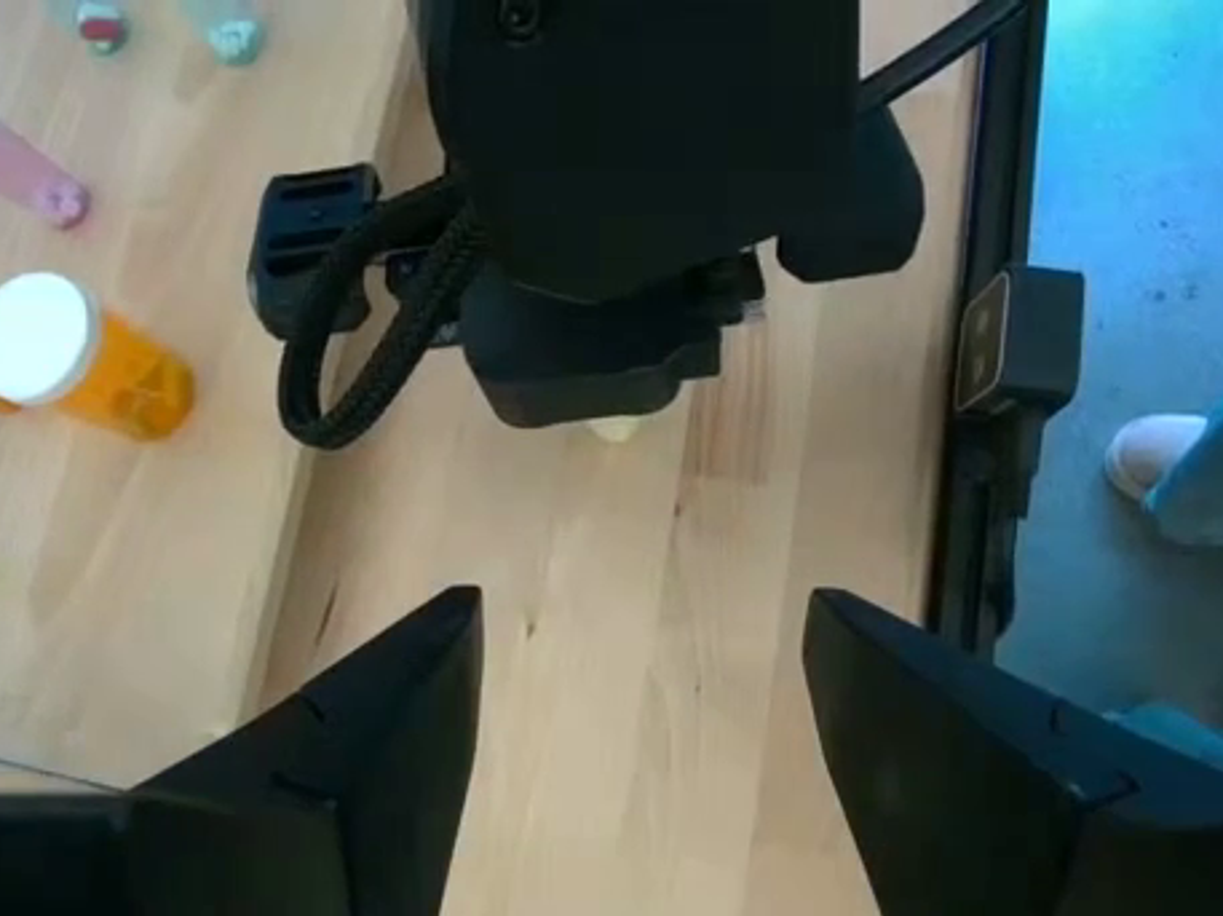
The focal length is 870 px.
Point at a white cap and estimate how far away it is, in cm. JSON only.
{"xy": [36, 336], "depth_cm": 28.7}
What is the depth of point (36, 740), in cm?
32.8
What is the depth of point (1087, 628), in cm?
104.4
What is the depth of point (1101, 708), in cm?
102.2
